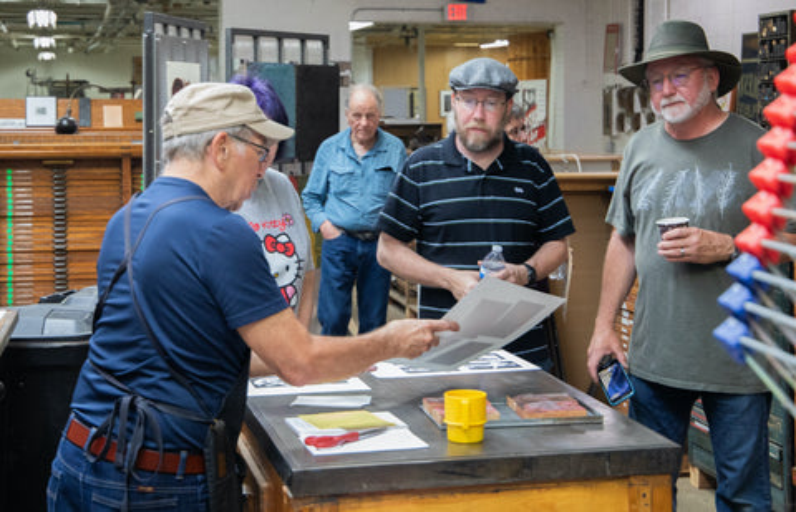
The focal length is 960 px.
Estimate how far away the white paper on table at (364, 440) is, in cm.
215.0
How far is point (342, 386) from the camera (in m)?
2.68
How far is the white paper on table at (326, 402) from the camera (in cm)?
251.2
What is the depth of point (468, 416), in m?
2.14
